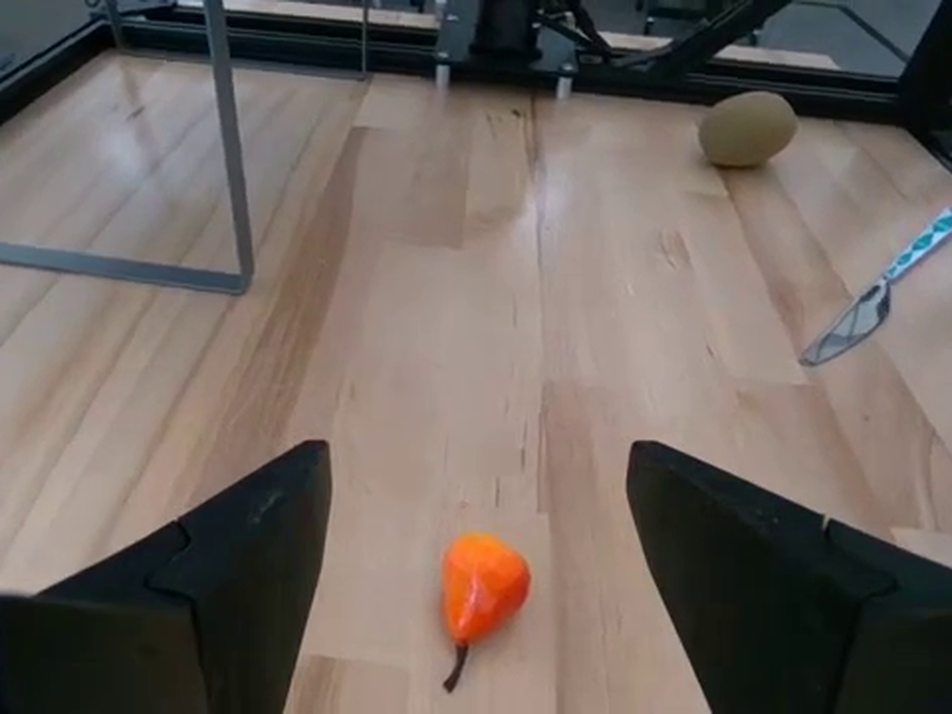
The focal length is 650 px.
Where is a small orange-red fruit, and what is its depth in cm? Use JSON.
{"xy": [480, 588], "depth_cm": 20.5}
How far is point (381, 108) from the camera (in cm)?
52.0
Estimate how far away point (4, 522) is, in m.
0.24
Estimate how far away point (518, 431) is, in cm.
28.3
